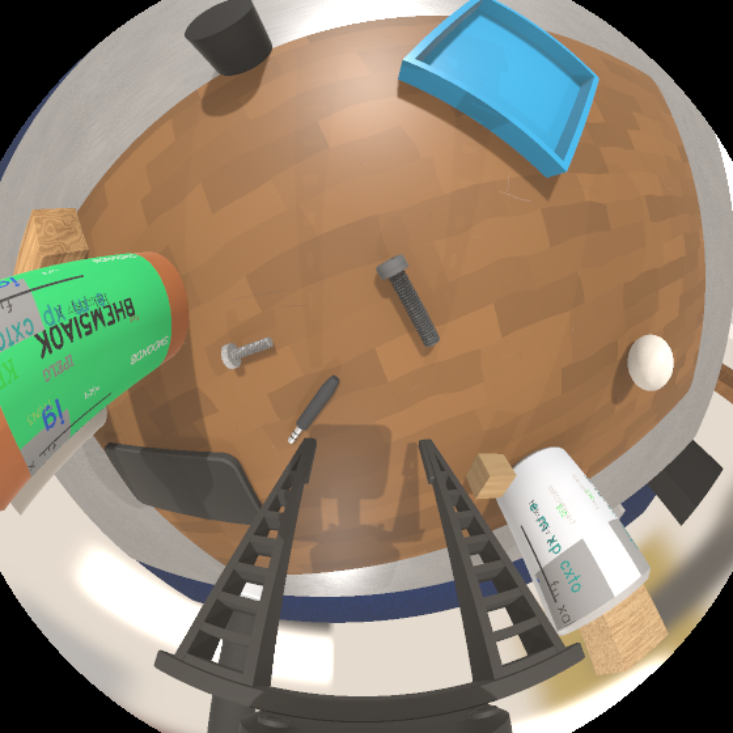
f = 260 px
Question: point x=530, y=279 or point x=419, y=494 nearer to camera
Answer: Point x=530, y=279

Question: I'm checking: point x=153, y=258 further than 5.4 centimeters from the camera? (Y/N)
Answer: Y

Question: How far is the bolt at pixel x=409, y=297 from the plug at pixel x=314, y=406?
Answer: Approximately 6.6 centimeters

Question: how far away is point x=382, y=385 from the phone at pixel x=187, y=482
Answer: Approximately 15.7 centimeters

